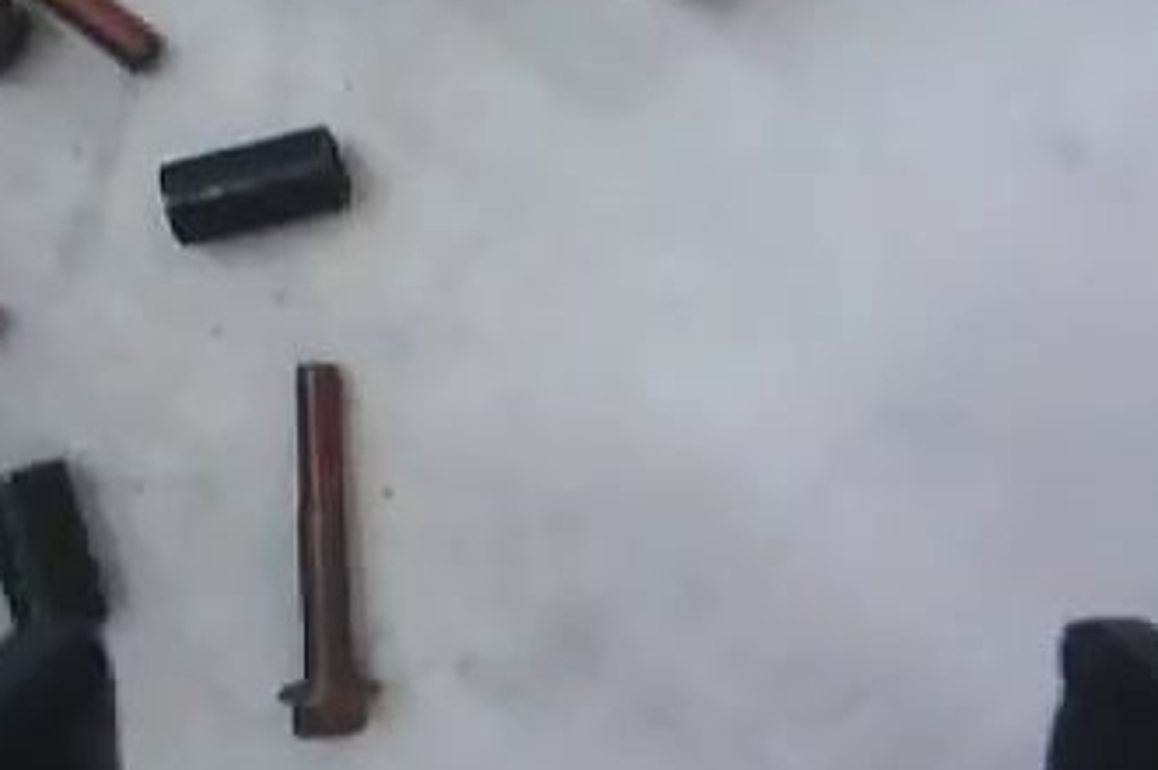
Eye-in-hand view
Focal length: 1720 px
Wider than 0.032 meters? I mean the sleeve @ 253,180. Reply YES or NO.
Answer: NO
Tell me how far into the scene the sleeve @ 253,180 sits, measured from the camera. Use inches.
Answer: Approximately 13.1 inches
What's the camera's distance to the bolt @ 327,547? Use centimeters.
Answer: Approximately 33.6 centimeters
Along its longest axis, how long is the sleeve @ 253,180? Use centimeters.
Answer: Approximately 3.6 centimeters
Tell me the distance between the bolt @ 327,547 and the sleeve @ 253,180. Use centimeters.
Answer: Approximately 7.3 centimeters
